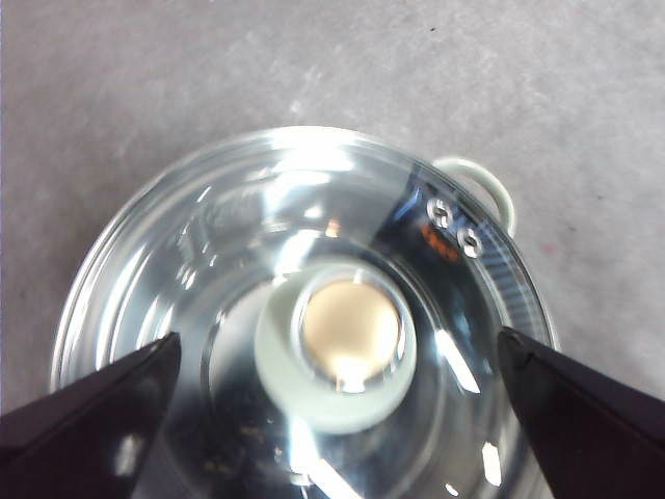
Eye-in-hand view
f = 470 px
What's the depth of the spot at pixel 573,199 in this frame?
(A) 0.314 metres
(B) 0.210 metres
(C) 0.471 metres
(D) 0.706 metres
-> C
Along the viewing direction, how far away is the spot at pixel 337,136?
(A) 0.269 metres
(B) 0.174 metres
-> A
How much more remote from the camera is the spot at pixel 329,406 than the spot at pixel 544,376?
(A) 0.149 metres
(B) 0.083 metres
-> B
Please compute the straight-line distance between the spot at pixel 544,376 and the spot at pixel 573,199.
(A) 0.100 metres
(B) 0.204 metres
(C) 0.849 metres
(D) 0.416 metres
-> D
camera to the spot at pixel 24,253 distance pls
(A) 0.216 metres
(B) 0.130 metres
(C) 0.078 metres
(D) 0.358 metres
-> D
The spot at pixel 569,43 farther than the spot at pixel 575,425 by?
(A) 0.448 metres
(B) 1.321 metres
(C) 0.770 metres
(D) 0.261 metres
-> A
